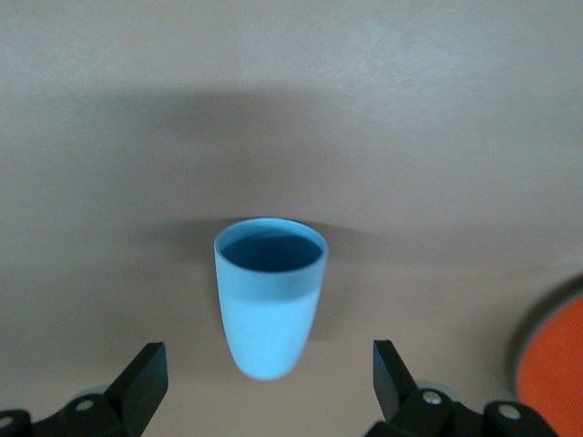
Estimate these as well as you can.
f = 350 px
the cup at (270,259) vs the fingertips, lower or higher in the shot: higher
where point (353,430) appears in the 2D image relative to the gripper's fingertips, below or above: below
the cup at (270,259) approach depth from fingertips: 5 in
